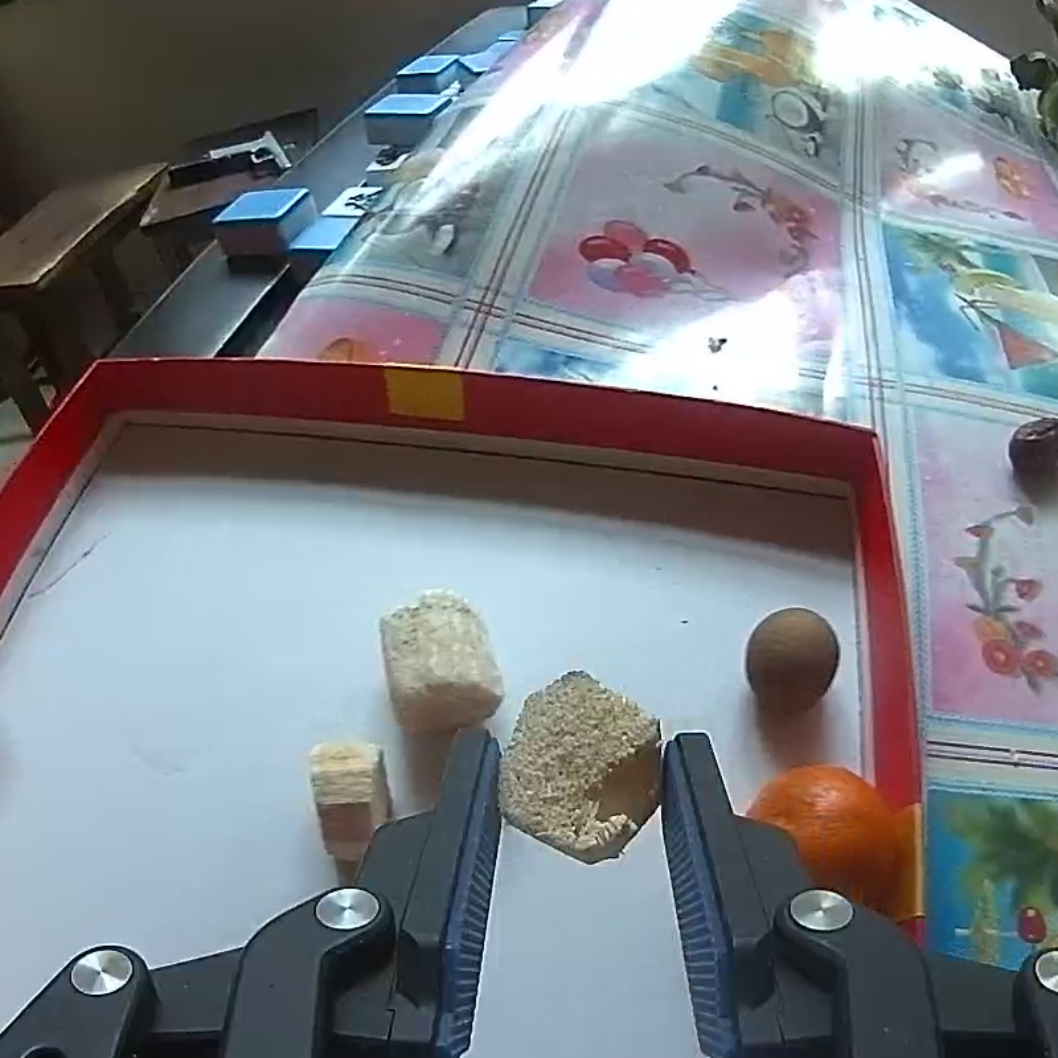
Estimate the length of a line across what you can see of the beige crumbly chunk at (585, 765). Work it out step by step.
Actual size ≈ 2.5 cm
Opposite edges: (545, 845), (621, 694)
Size in pixels = √((621 − 545)² + (845 − 694)²) = 169 px
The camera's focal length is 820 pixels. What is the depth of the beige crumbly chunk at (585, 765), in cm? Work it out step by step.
Distance from the camera = focal length × actual size ÷ size in pixels = 820 × 2.5 ÷ 169 = 12.1 cm
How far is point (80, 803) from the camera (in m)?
0.18
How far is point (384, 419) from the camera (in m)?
0.25
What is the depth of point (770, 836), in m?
0.10
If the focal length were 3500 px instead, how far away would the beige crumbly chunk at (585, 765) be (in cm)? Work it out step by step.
Distance from the camera = focal length × actual size ÷ size in pixels = 3500 × 2.5 ÷ 169 = 51.8 cm
